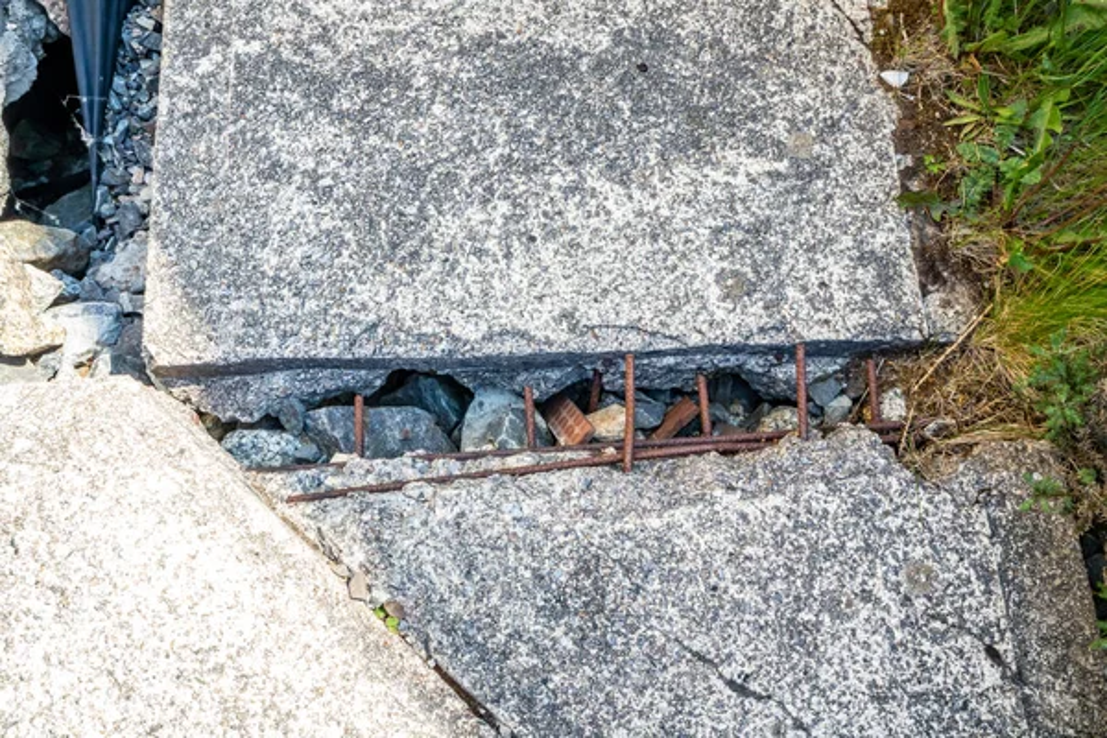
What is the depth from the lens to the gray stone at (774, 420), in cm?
204.7
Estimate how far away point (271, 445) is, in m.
1.998
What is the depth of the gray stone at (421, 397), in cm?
210.4
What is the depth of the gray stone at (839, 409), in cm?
204.1
